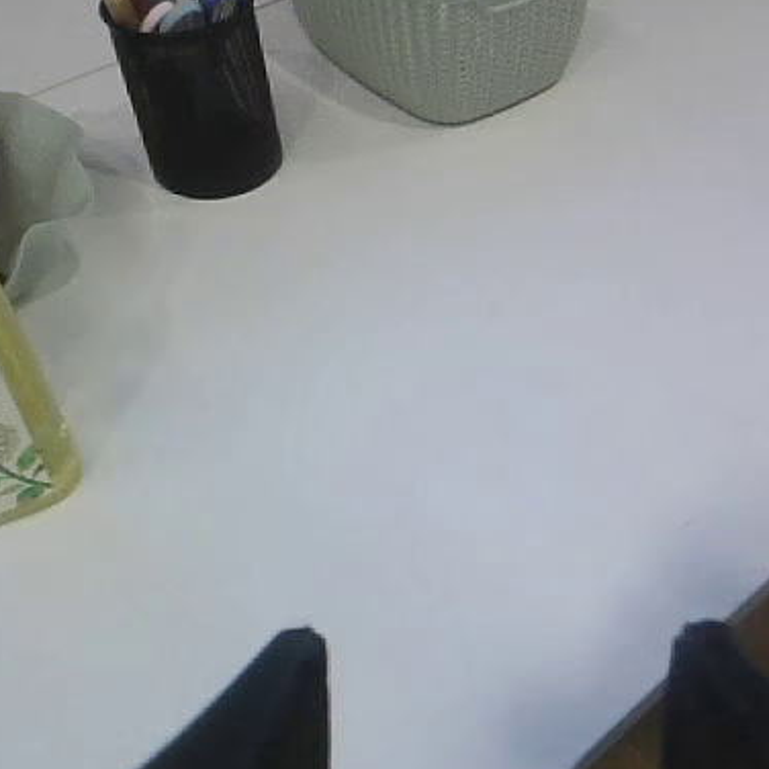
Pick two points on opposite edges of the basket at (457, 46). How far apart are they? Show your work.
True span ≈ 17.2 cm
Edges: (320, 48), (573, 48)
Span in pixels = 573 - 320 = 253 px
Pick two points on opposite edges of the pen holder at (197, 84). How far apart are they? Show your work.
True span ≈ 7.6 cm
Edges: (133, 108), (264, 75)
Span in pixels = √((264 - 133)² + (108 - 75)²) = 135 px
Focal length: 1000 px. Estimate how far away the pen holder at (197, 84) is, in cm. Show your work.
Distance = focal length × true span / span in pixels = 1000 × 7.6 / 135 = 56.3 cm
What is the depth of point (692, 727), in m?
0.10
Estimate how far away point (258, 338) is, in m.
0.52
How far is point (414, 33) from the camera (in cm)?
59.9
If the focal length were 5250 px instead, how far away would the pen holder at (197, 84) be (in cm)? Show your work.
Distance = focal length × true span / span in pixels = 5250 × 7.6 / 135 = 295.6 cm
